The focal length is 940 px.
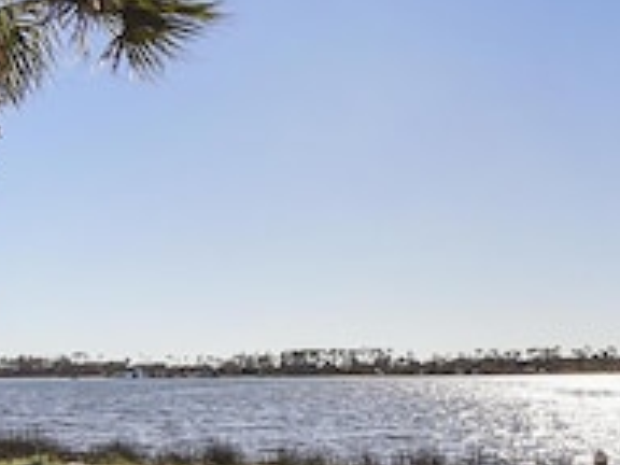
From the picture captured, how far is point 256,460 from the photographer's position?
23.6m

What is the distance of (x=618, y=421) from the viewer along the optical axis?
4825cm

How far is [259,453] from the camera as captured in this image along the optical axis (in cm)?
2606

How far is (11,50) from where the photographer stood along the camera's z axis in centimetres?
1198

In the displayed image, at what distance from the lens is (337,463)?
21263 mm

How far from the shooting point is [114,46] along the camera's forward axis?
37.3ft

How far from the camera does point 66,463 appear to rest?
20017mm

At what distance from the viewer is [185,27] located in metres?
11.2

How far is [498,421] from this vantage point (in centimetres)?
4670
